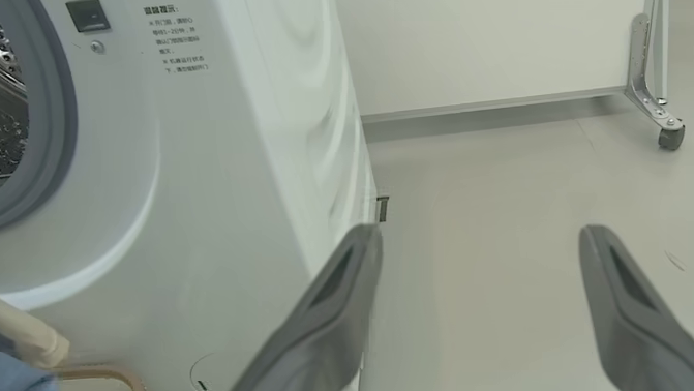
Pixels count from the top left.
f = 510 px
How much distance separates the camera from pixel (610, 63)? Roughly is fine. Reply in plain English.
The depth of pixel (610, 63) is 1.01 m.
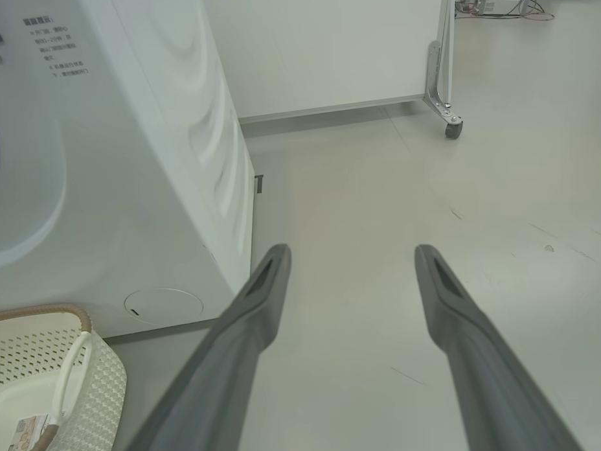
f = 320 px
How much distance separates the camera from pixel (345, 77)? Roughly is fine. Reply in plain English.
The depth of pixel (345, 77) is 0.94 m.
